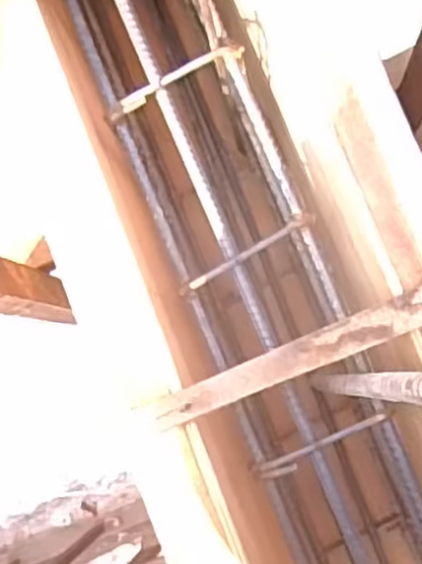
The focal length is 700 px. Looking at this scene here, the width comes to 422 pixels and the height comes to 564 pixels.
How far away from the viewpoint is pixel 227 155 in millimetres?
1013

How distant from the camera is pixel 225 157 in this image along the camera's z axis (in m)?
1.016

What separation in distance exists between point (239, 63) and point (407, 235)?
24.1cm

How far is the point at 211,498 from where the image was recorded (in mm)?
607

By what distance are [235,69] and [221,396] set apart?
32.2cm

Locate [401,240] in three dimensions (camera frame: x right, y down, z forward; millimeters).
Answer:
(163, -35, 604)

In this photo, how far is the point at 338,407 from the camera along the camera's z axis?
0.977 metres

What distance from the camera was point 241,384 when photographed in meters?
0.589

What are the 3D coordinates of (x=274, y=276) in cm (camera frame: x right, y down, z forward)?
(9.1, -0.7, 100.2)

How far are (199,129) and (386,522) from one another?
609 millimetres

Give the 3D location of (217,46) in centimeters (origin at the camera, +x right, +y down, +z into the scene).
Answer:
(0.6, -22.5, 69.0)

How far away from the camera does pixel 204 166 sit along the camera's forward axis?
102.8 centimetres

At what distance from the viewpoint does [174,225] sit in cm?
83.7

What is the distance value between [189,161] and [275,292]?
360 mm

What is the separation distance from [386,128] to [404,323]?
0.170 metres

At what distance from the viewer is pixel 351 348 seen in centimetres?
58.3

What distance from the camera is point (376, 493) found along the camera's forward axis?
37.67 inches

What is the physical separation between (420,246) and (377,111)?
0.405 feet
